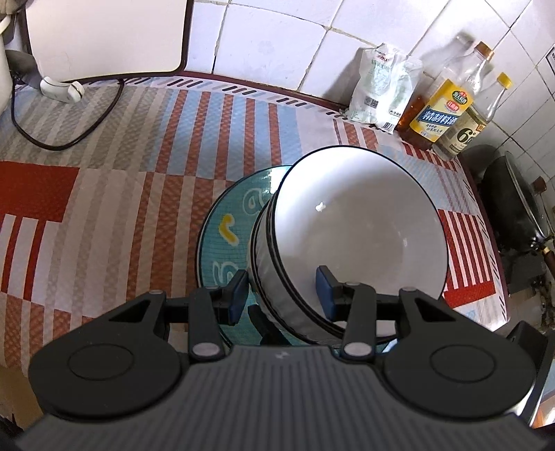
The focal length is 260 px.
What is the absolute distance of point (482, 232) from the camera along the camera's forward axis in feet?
1.381

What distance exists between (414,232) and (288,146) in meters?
0.219

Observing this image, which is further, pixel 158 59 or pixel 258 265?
pixel 158 59

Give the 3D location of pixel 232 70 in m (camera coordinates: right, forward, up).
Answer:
(-0.076, 0.368, 0.233)

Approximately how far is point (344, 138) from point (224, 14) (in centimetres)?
26.4

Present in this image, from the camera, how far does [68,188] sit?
214 millimetres

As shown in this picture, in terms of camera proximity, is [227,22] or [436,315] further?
[227,22]

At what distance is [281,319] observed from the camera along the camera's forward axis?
126 mm

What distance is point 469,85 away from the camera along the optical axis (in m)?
0.323

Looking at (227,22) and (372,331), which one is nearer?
(372,331)

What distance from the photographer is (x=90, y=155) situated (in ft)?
0.785

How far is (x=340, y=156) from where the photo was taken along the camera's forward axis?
0.156 meters

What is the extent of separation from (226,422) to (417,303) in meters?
0.074

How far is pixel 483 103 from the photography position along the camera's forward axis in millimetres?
354

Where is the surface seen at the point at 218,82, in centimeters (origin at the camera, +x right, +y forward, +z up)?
(-9.3, 35.6, 20.4)

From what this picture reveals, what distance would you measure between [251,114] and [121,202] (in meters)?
0.210

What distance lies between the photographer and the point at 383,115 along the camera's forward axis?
39.3 cm
